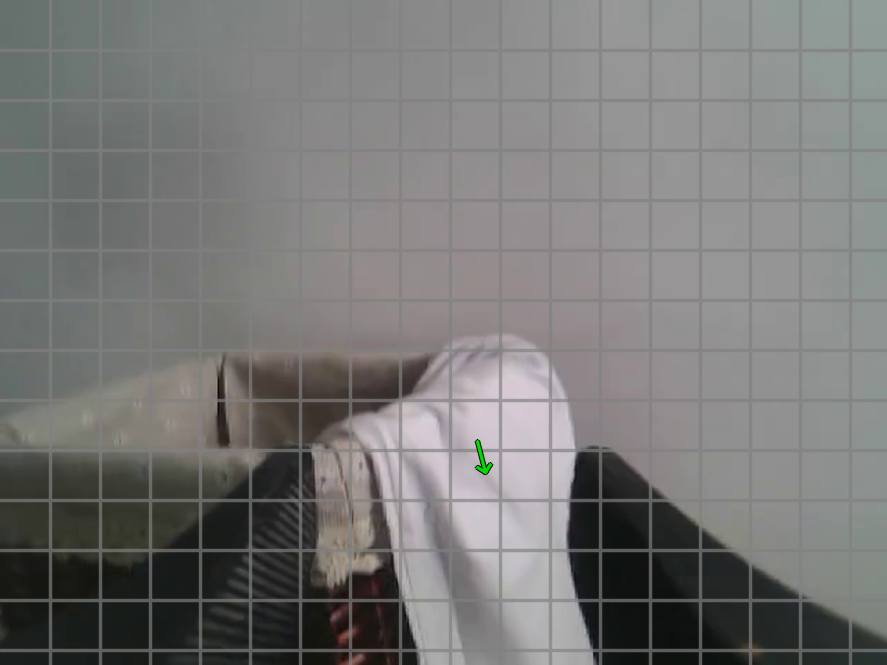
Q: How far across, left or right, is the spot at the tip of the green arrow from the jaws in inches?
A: Right 0.9 in
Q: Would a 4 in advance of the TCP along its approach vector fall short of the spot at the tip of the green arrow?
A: Yes
